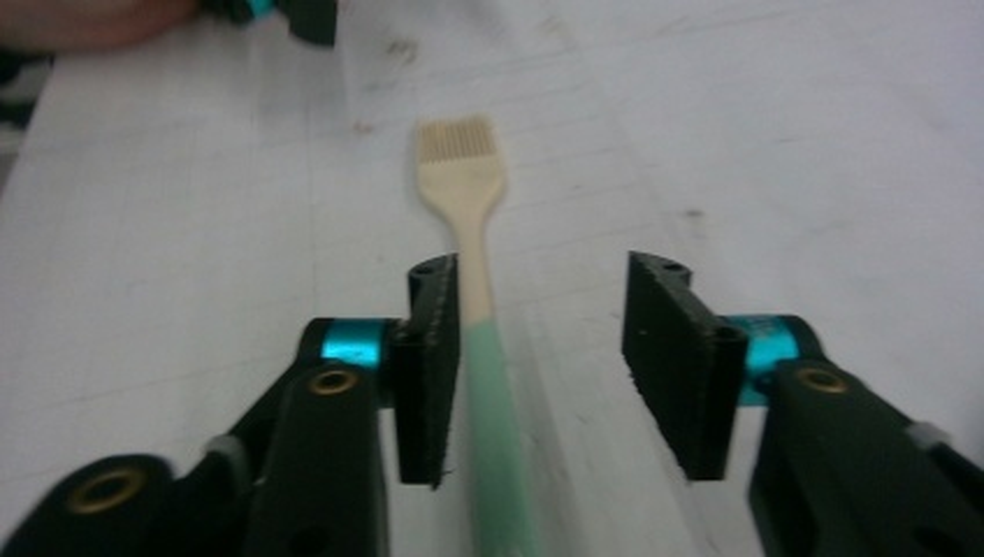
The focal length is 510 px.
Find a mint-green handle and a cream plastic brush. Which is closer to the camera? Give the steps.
Mint-green handle: pixel (497, 428), depth: about 14.1 cm
Cream plastic brush: pixel (460, 161), depth: about 19.7 cm
Comparison: 14.1 < 19.7
Closer to the camera: mint-green handle
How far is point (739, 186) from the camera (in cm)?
18.7
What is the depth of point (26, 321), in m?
0.168
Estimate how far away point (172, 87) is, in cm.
23.5
